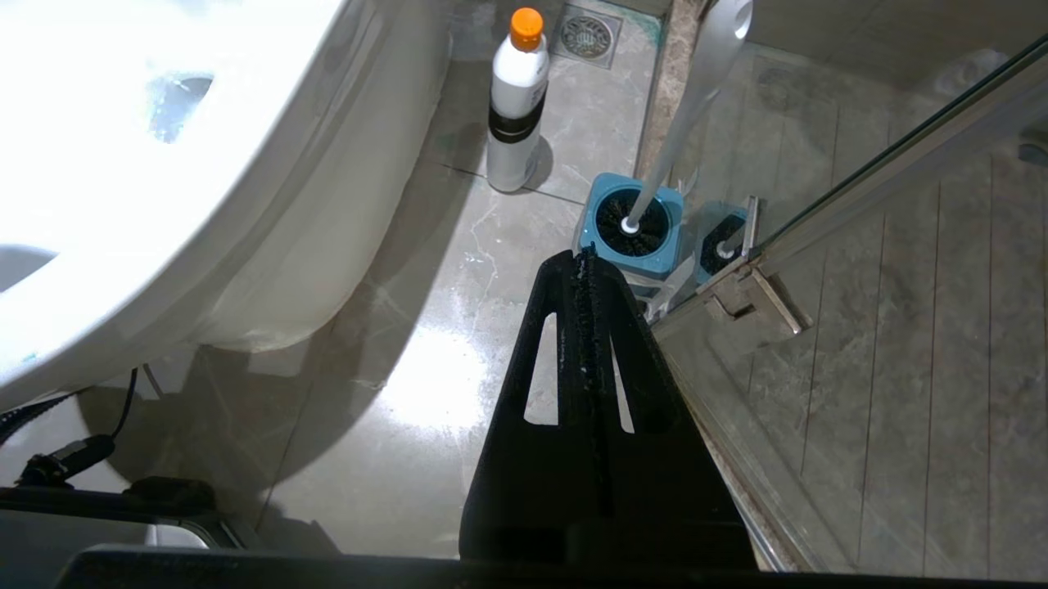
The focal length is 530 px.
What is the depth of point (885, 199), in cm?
26.2
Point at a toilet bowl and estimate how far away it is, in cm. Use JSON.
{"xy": [216, 121], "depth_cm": 29.1}
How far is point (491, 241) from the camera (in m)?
0.701
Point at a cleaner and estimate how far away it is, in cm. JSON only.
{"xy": [521, 56], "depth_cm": 51.4}
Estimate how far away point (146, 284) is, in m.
0.265
